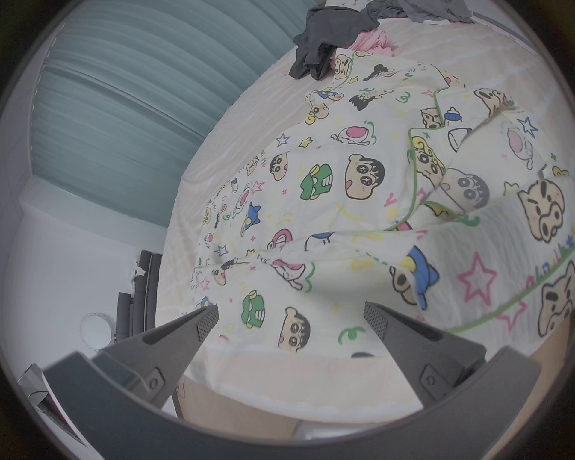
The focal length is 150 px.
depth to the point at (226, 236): 28 cm
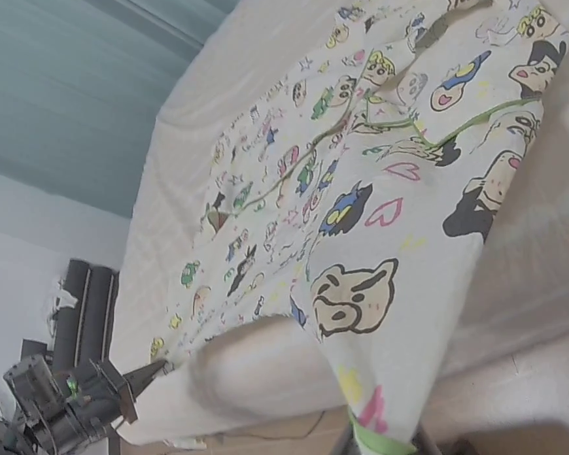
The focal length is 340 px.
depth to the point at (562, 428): 38 cm
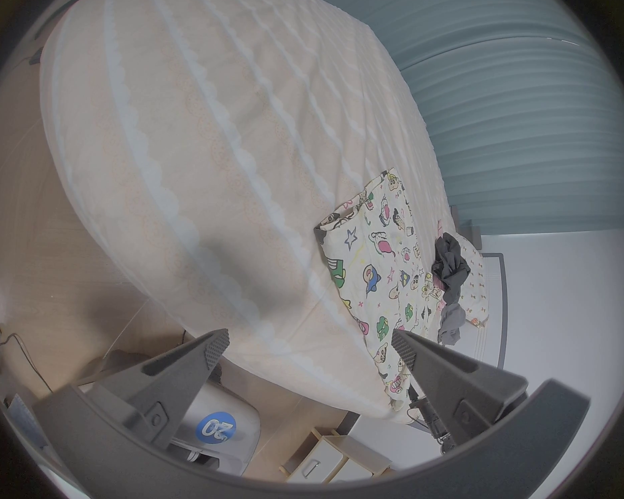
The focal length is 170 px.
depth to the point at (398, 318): 33 cm
